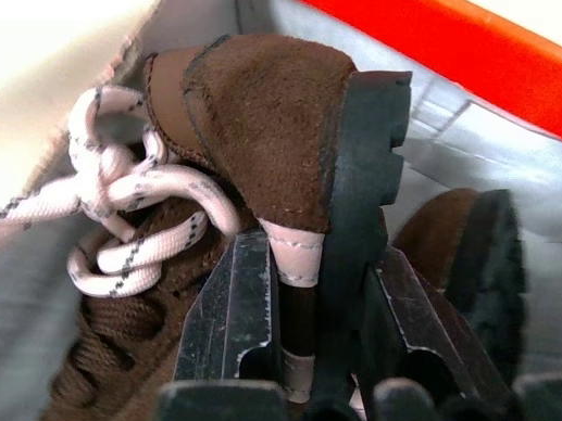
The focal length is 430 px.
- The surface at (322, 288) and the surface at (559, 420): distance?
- They're about 1.6 in apart.
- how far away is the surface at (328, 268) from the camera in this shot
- Approximately 3.1 in.
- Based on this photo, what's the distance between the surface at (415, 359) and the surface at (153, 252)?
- Around 2.2 in.
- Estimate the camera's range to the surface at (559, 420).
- It's 2.0 in away.
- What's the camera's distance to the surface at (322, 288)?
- Somewhere near 3.1 in.
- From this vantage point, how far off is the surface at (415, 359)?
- Roughly 2.5 in from the viewpoint.
